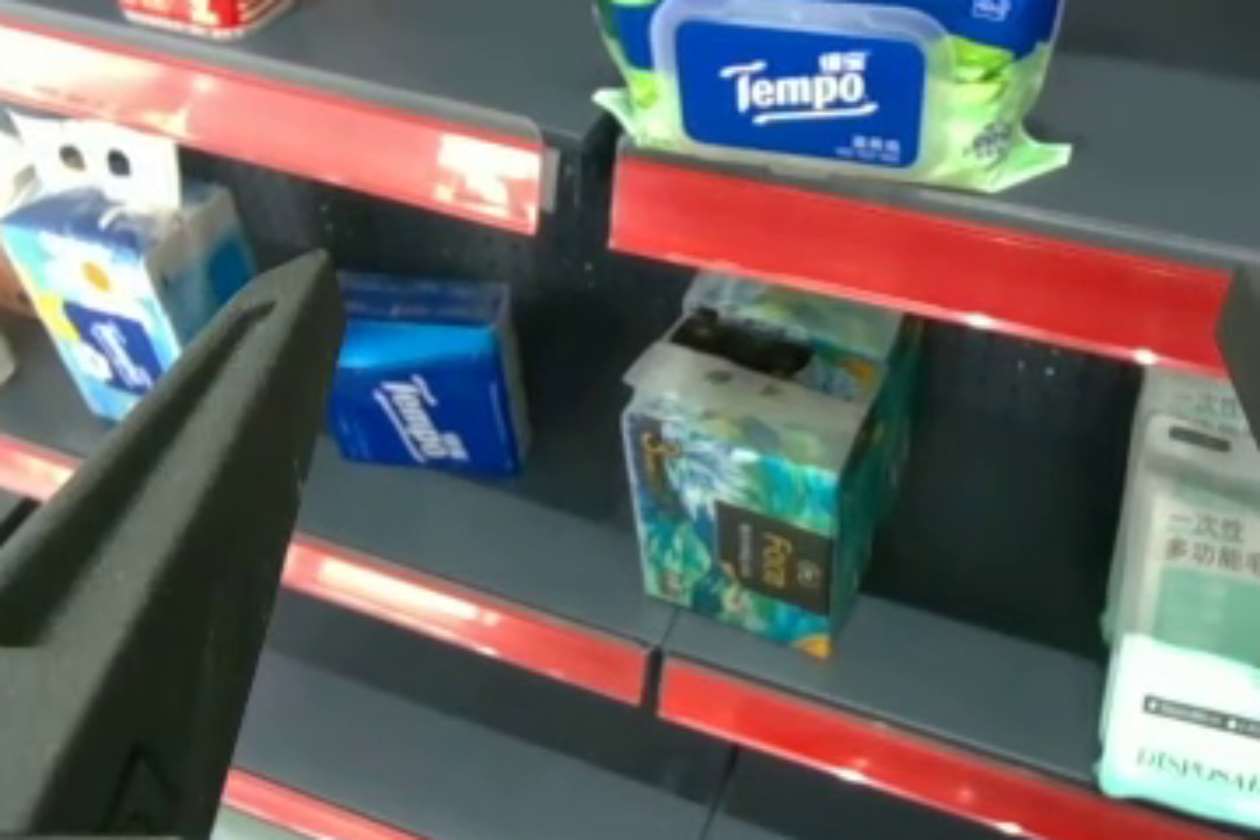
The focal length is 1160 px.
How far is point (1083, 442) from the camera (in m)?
0.87
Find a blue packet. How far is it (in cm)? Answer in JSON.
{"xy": [831, 36], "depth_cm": 41.7}
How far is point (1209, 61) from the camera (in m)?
0.53
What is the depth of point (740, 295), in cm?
70.3
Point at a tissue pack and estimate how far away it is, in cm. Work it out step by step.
Pixel: (428, 386)
Edges: (424, 465), (440, 280)
Apparent size = √((440 − 424)² + (465 − 280)²) = 186 px
True size ≈ 13.4 cm
Depth = focal length × true size / apparent size = 1160 × 13.4 / 186 = 83.6 cm
